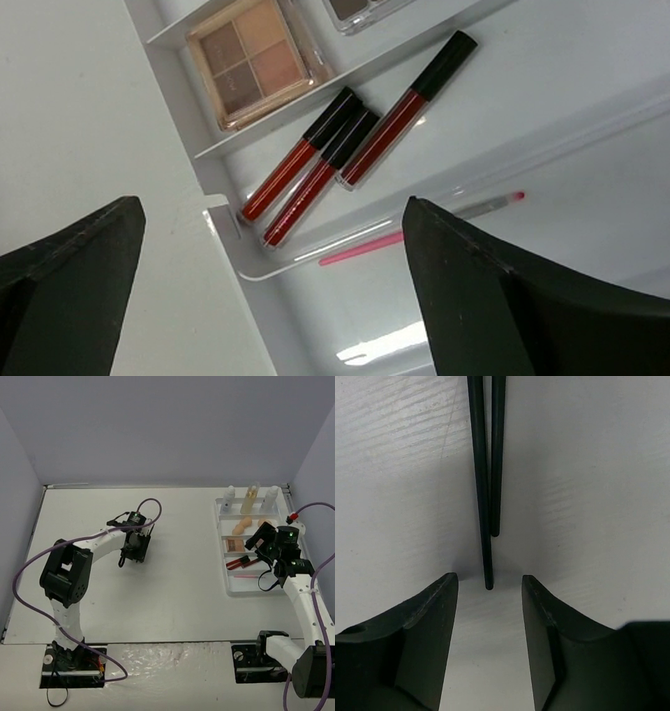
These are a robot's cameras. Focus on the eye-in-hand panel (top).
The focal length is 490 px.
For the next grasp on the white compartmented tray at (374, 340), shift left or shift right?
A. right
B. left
A.
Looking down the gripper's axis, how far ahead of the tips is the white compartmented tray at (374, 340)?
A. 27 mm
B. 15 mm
B.
